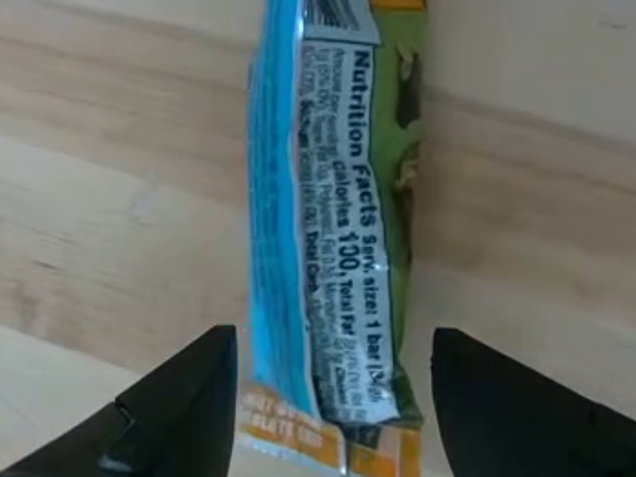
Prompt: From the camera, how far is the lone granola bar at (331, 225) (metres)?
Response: 0.099

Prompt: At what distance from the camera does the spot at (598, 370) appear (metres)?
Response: 0.122

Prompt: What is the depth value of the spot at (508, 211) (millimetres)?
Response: 118

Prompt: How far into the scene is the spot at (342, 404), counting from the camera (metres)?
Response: 0.109

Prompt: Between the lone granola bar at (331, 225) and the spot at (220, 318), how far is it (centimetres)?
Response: 4.1

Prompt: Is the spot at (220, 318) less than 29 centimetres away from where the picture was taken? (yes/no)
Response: Yes

